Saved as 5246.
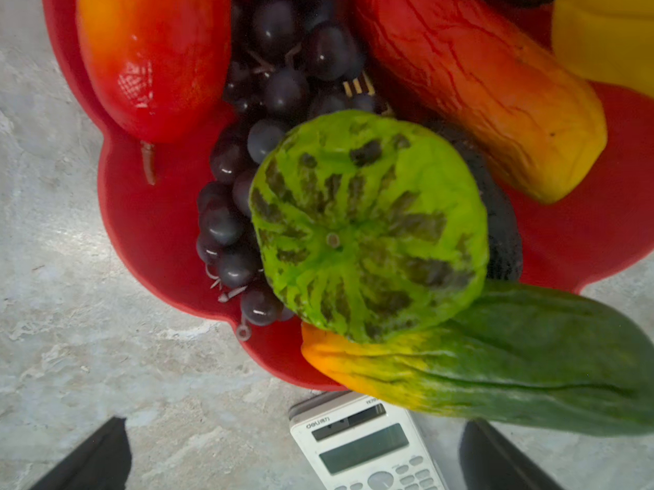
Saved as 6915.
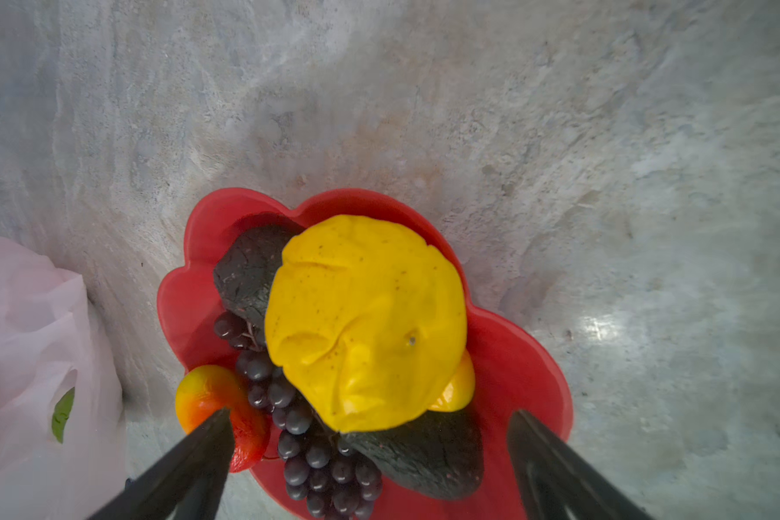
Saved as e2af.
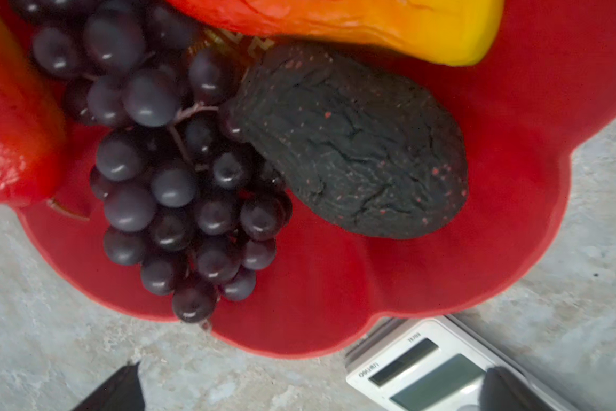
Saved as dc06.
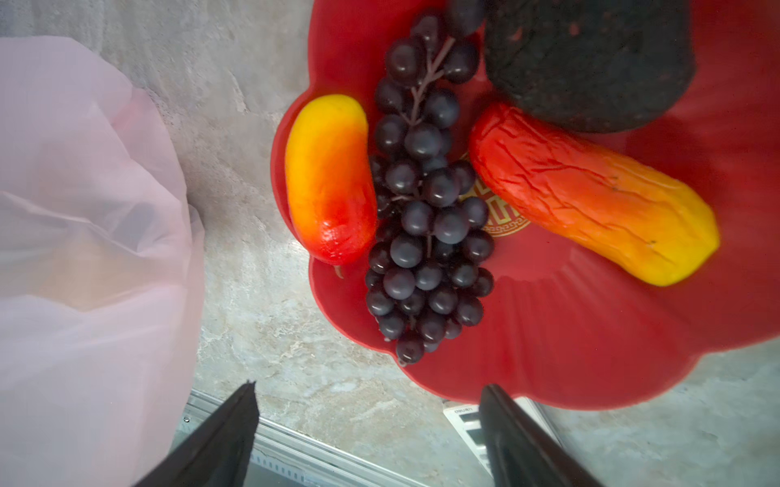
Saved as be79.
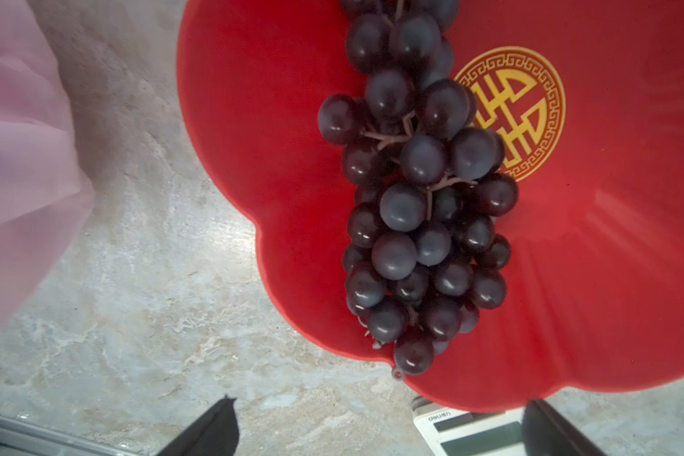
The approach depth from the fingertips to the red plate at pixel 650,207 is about 3.0 inches.
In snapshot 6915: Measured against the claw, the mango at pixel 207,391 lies left.
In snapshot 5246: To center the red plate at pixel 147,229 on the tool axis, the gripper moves 2.5 inches to the left and 0.9 inches up.
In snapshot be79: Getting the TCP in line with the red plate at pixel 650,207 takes 5.2 inches to the right and 1.4 inches up.
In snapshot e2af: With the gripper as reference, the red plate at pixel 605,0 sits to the right.
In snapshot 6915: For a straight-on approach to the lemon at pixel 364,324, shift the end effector 0.0 inches to the left and 1.4 inches up.
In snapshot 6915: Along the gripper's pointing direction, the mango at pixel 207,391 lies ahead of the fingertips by 3.0 inches.
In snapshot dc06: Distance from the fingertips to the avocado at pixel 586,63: 5.3 inches.
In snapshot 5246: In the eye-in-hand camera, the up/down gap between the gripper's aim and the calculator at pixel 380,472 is 6.4 inches down.
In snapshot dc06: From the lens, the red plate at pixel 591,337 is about 6.7 inches away.
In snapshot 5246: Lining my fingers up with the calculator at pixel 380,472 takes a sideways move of 2.5 inches to the right.
